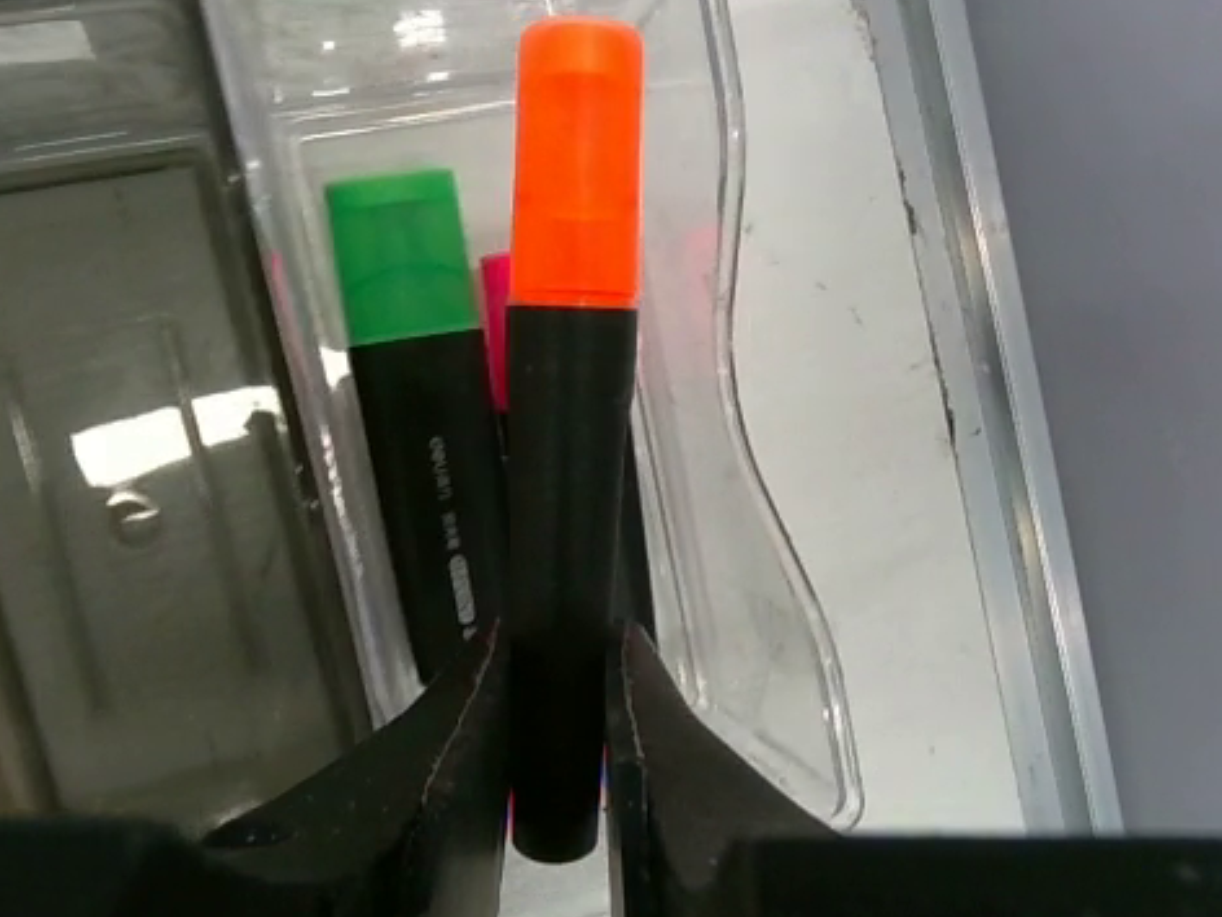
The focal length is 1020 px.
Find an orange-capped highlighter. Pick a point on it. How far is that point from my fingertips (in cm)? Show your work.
Where the fingertips would meet: pixel (561, 646), depth: about 14.9 cm
Orange-capped highlighter: pixel (578, 286), depth: about 11.6 cm
Forward = object depth - fingertip depth = 11.6 - 14.9 = -3.3 cm
Right of the fingertips: about 0.3 cm
Down from the fingertips: about -4.5 cm
Distance = sqrt(forward^2 + right^2 + down^2) = sqrt((-3.3)^2 + 0.3^2 + (-4.5)^2) = 5.6 cm
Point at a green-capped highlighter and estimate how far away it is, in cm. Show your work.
Pixel: (405, 389)
Edge pixels: (366, 433), (492, 413)
Size in the image = sqrt((492 - 366)^2 + (433 - 413)^2) = 128 px
True size: about 2.4 cm
Distance = focal length * true size / size in the image = 1020 * 2.4 / 128 = 19.1 cm
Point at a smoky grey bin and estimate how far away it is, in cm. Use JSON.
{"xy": [60, 415], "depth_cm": 20.6}
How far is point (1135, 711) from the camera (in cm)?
29.9
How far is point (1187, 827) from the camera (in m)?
0.294
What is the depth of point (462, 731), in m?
0.100
